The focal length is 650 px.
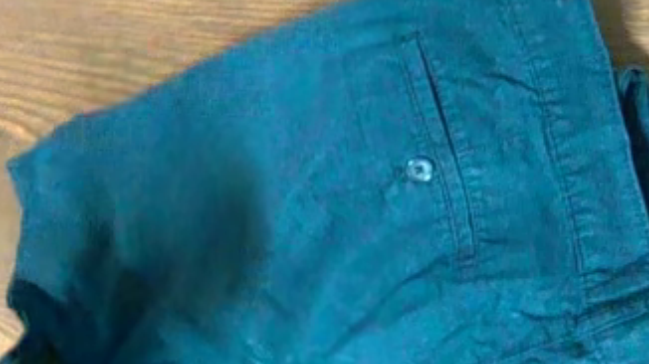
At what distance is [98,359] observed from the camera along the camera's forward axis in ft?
1.490

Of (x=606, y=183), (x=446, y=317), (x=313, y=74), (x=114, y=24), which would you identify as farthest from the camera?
(x=114, y=24)

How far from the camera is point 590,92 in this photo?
0.330 m

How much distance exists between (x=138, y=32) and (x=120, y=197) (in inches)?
5.51

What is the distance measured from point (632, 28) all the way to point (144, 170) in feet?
1.122

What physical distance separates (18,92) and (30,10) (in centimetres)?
7.3

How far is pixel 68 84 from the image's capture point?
1.912 ft

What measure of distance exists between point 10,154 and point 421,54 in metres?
0.417

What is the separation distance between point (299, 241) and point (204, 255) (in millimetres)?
77

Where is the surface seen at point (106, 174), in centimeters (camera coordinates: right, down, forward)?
(-16.2, -0.5, 50.8)

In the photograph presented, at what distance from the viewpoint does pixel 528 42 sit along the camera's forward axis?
34.5 centimetres

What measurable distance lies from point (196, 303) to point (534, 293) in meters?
0.228

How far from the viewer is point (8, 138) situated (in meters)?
0.618

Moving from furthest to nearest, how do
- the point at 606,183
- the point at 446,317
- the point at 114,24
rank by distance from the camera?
the point at 114,24 → the point at 446,317 → the point at 606,183

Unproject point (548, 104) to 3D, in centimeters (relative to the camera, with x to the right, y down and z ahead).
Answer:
(12.1, -4.2, 34.0)

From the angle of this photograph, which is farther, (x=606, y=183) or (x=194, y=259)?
(x=194, y=259)

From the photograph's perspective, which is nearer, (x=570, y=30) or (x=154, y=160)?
(x=570, y=30)

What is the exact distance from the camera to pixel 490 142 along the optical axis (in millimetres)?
353

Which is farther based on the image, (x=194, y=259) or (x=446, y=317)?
(x=194, y=259)

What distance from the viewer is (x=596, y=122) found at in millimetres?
329

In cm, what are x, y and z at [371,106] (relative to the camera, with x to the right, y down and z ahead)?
(2.9, -4.5, 38.9)

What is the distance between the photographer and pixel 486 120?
354mm

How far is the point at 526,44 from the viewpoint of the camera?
1.134ft
